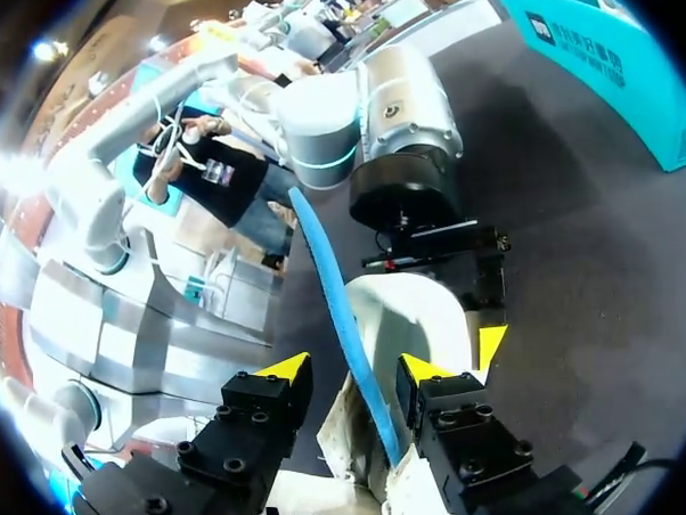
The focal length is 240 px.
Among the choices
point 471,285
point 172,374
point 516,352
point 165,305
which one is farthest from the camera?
point 165,305

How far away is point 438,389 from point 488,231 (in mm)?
123

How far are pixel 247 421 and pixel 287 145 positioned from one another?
314mm

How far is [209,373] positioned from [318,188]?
0.580 m

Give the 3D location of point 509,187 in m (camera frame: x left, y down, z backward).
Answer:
(-0.174, -0.076, -0.200)

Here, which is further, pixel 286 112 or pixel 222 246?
pixel 222 246

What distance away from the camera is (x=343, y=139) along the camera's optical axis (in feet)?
0.880

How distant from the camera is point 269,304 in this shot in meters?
1.196

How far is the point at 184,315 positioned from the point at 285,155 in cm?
56.1

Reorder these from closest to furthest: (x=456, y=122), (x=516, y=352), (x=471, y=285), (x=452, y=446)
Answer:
(x=452, y=446) < (x=516, y=352) < (x=471, y=285) < (x=456, y=122)

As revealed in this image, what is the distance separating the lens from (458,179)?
25.7cm

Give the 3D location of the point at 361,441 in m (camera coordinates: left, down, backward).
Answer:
(-0.012, 0.132, -0.135)

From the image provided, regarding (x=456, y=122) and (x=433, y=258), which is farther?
(x=456, y=122)

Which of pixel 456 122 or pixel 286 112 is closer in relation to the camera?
pixel 286 112

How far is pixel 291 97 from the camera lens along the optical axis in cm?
23.0

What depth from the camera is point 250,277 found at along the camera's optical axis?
1156 millimetres

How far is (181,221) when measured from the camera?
213.7cm

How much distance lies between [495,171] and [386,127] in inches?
5.30

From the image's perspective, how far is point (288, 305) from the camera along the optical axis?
44.5 centimetres

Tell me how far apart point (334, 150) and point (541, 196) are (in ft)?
0.804

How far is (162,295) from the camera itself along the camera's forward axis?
0.504 metres

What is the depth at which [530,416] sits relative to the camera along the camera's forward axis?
0.110 m

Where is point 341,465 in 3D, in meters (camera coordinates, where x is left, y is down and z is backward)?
(0.003, 0.139, -0.116)
